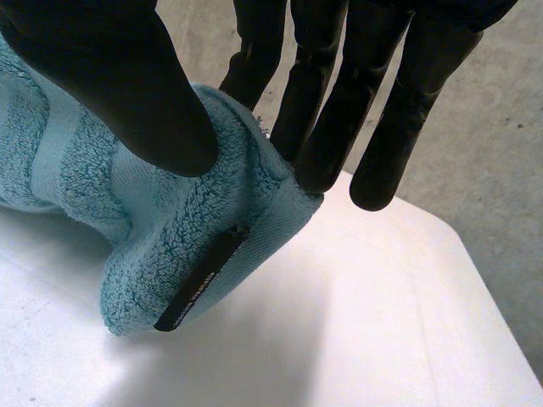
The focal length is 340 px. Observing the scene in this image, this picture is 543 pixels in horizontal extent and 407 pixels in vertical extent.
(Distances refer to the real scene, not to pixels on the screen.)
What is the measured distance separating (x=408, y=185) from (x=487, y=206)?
5.76 inches

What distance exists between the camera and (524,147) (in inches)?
22.55

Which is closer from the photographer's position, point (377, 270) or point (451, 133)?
point (377, 270)

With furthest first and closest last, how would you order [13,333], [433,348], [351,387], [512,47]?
1. [512,47]
2. [433,348]
3. [351,387]
4. [13,333]

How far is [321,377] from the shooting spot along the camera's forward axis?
0.705 ft

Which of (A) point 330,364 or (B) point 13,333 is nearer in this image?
(B) point 13,333

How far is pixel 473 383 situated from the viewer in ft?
0.895

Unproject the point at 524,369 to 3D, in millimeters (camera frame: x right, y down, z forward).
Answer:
(251, 166, 325)

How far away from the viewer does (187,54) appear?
684 mm

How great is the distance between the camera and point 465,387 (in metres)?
0.266

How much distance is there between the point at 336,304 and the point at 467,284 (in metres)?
0.252

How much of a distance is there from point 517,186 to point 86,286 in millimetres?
690

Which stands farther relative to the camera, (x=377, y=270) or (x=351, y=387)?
(x=377, y=270)

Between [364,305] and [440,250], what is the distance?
0.873 feet

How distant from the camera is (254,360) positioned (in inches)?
8.05

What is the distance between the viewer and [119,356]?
0.171 m

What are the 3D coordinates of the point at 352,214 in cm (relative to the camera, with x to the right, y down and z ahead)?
(12.3, 2.1, 49.1)

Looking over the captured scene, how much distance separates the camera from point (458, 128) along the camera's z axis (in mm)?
594

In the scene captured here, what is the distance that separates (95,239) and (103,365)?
9.4 centimetres

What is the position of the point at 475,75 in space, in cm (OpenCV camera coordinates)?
(35.0, -21.1, 56.0)

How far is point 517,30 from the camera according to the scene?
523 millimetres

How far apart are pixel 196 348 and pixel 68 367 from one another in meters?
0.065

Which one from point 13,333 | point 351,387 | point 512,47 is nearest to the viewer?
point 13,333
